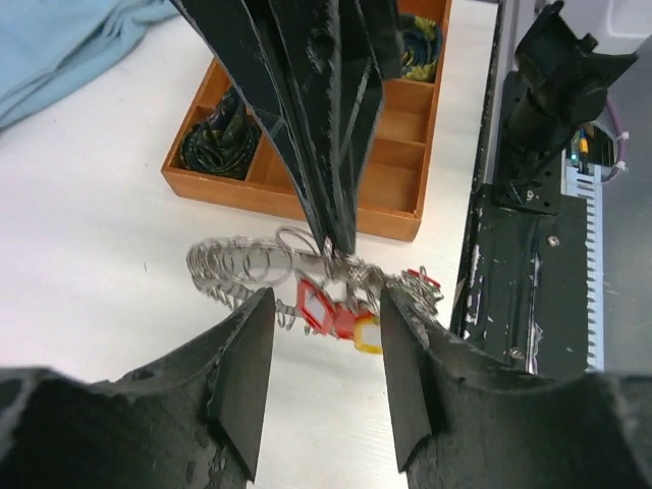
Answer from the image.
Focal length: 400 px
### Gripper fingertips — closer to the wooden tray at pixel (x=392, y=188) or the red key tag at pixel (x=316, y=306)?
The red key tag.

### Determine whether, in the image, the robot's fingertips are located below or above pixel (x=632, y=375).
Above.

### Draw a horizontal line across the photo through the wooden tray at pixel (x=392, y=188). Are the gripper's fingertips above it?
No.

